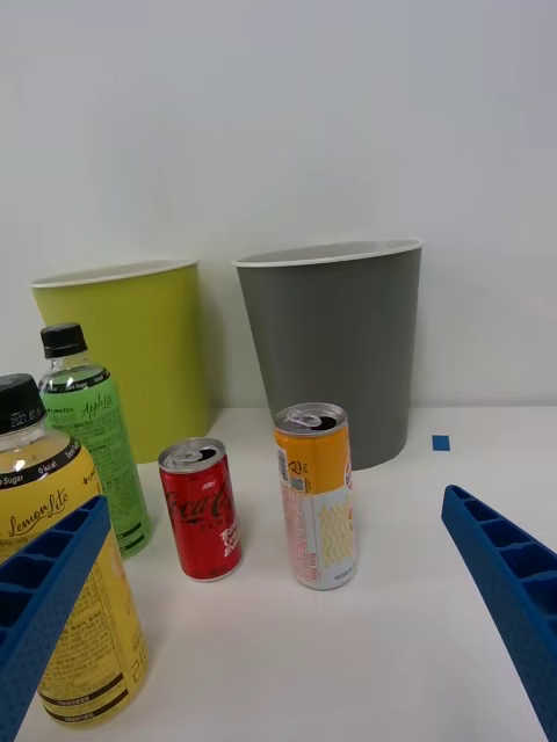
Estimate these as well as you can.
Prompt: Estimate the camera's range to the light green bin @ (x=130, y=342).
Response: About 50 cm.

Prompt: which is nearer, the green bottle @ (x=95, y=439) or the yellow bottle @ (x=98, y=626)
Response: The yellow bottle.

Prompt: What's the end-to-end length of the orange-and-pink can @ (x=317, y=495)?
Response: About 14 cm.

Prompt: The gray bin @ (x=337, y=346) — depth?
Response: About 44 cm.

